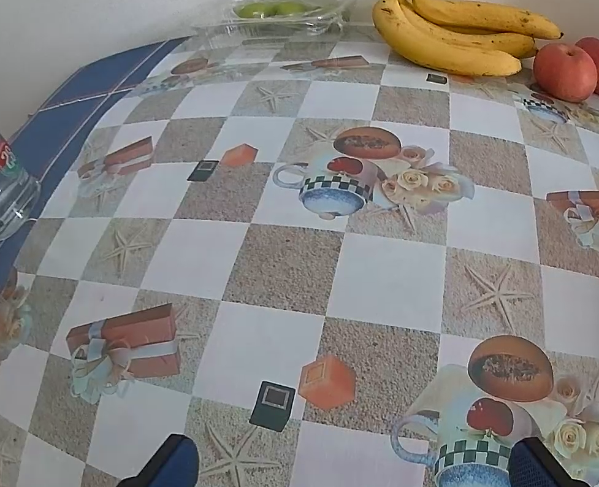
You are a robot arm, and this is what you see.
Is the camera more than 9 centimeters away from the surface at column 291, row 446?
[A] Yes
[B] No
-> [A]
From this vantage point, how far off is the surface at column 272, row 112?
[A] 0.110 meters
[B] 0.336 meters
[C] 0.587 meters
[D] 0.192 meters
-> [B]
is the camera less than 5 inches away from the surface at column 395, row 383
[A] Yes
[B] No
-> [B]
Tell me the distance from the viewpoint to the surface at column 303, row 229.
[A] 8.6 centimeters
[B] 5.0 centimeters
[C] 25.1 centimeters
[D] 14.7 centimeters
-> [C]
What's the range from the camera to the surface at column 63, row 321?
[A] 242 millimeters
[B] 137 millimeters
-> [A]
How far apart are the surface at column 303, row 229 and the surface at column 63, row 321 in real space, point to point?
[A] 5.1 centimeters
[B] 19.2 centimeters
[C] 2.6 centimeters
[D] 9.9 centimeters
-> [B]
